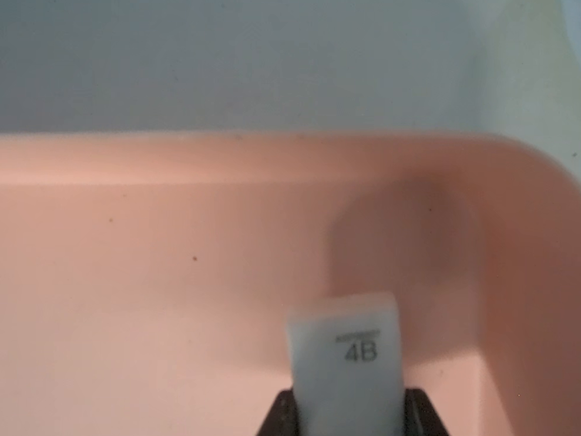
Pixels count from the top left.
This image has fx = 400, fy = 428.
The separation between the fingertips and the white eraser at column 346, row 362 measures 0.017 m.
